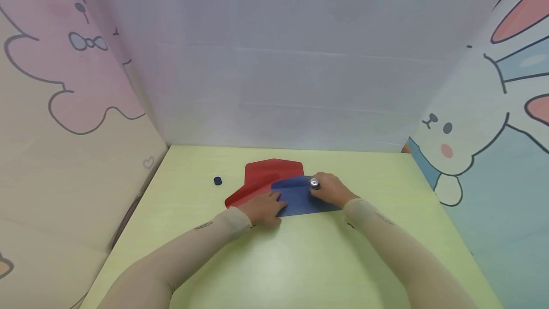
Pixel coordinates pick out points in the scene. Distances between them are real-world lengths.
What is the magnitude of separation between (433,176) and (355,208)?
0.393 m

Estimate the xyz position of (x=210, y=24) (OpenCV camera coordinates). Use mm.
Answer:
(-178, -391, 557)

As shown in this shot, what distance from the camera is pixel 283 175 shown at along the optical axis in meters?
0.742

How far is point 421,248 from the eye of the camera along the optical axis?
39.4cm

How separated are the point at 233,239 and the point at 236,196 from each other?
22.0 cm

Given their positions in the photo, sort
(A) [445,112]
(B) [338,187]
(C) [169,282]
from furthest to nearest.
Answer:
(A) [445,112]
(B) [338,187]
(C) [169,282]

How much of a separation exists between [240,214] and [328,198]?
26.0cm

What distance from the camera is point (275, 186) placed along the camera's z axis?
2.323ft

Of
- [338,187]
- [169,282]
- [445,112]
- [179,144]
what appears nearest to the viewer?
[169,282]

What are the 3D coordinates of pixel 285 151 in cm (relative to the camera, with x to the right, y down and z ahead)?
(4.1, -1.4, 82.6)

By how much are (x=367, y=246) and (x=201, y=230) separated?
455 millimetres

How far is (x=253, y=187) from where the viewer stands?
2.299ft

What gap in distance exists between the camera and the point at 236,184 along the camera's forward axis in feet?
2.322

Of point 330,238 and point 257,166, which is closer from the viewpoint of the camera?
point 330,238

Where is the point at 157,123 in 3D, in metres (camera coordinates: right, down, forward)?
(-0.439, -0.126, 0.760)

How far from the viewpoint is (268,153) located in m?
0.809

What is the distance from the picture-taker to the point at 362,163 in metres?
0.832

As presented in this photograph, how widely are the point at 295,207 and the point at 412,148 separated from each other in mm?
535

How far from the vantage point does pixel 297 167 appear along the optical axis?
76.9 cm

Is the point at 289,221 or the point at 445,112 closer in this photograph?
the point at 289,221

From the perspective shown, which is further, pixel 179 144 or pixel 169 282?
pixel 179 144

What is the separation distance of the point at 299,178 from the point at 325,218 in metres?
0.174

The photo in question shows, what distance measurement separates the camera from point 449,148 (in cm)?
63.5
